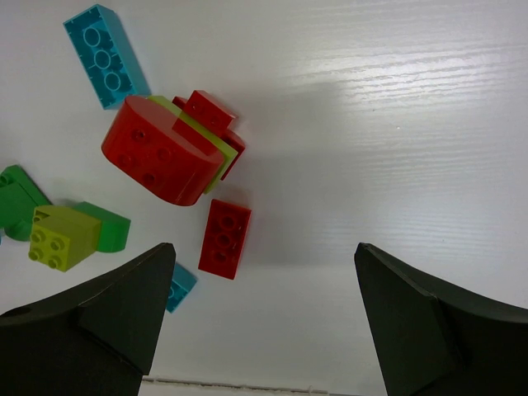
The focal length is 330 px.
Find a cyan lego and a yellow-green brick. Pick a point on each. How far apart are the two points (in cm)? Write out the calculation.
Cyan lego: pixel (96, 32), depth ≈ 22.7 cm
Yellow-green brick: pixel (228, 152), depth ≈ 20.9 cm
Offset in the image plane ≈ 13.1 cm
Depth offset = 22.7 - 20.9 = 1.8 cm
Total distance = √(offset in the image plane² + depth offset²) = √(13.1² + 1.8²) = 13.2 cm
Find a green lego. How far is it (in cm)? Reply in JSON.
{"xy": [21, 195], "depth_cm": 27.9}
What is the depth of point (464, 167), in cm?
23.3
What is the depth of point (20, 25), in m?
0.252
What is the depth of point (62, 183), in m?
0.290
